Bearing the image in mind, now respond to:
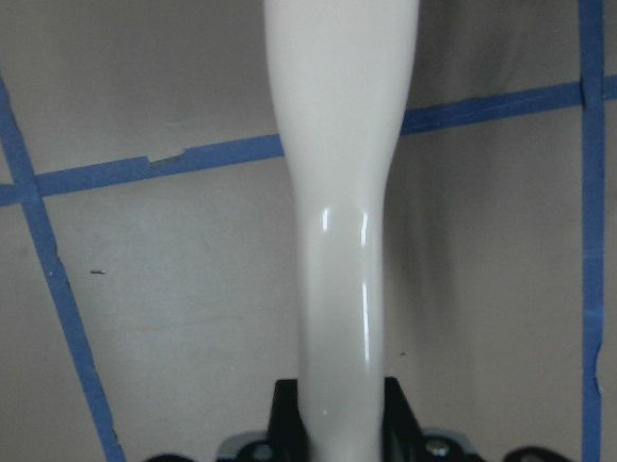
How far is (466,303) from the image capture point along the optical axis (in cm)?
23.4

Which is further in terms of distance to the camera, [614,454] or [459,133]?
[614,454]

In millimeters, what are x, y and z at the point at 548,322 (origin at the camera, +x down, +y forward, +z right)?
(44, 238, 115)

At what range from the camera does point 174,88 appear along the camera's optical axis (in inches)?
7.94

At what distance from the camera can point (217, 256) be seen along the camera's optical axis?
223 mm

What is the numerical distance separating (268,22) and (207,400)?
18.8 centimetres

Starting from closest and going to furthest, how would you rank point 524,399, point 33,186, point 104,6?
point 104,6, point 33,186, point 524,399

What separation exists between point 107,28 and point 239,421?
0.626 feet

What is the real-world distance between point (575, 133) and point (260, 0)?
0.472 ft

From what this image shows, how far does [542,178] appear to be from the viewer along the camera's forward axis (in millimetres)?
217

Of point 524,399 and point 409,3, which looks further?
point 524,399

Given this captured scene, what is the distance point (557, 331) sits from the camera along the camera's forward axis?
0.786ft

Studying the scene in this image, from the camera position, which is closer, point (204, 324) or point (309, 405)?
point (309, 405)

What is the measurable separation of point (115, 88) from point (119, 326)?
0.109 m

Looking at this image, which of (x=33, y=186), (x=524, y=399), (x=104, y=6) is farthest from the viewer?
(x=524, y=399)

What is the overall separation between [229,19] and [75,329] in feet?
0.516

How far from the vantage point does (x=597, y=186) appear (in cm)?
21.9

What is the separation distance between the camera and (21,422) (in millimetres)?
246

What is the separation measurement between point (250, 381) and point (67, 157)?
0.439 feet

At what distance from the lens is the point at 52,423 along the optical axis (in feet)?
0.810

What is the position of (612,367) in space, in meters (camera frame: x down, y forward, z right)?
(0.068, 0.246, 0.151)

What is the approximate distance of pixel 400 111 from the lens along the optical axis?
0.128 meters

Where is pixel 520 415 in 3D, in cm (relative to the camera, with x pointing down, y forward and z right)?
(9.5, 25.3, 10.8)
